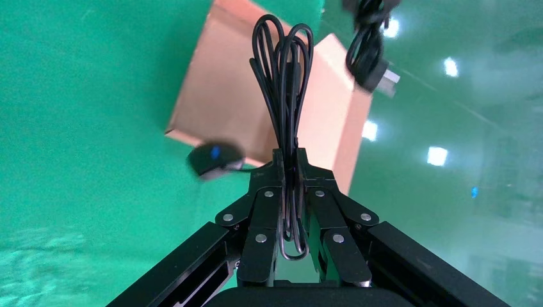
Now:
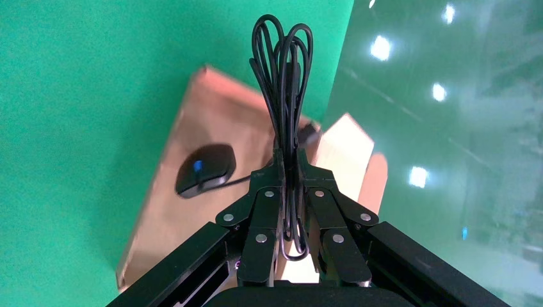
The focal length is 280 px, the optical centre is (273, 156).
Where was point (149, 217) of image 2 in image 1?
[185, 102]
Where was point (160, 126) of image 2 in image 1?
[188, 37]
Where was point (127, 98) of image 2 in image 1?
[165, 14]
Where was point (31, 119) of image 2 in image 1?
[104, 25]
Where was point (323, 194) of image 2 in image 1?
on the gripper
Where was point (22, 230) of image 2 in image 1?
[104, 100]
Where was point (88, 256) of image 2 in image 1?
[146, 124]
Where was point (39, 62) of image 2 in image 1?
out of view
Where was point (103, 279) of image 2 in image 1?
[157, 142]
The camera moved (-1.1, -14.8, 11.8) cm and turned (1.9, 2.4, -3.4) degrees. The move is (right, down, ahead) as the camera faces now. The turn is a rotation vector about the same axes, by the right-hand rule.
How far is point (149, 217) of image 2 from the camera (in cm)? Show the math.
In image 1: (185, 102)
Lens distortion: small
With the camera's turn undone = (185, 102) rotated by (-1.9, -2.4, 3.4) degrees = (176, 105)
Disparity in y = 105 - 217 = -112 px
Pixels from centre = 105 - 156 = -51 px
Depth = (focal length * move down - pixels from centre * move ahead) / disparity = (280 * (-14.8) - (-51) * 11.8) / (-112) = (-4144 - (-601.8)) / (-112) = -3542.2 / (-112) = 31.6 cm
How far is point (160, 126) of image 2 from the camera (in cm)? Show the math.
In image 1: (188, 37)
Lens distortion: small
With the camera's turn undone = (188, 37) rotated by (-1.9, -2.4, 3.4) degrees = (183, 41)
Disparity in y = 41 - 126 = -85 px
Pixels from centre = 41 - 156 = -115 px
Depth = (focal length * move down - pixels from centre * move ahead) / disparity = (280 * (-14.8) - (-115) * 11.8) / (-85) = (-4144 - (-1357)) / (-85) = -2787 / (-85) = 32.8 cm
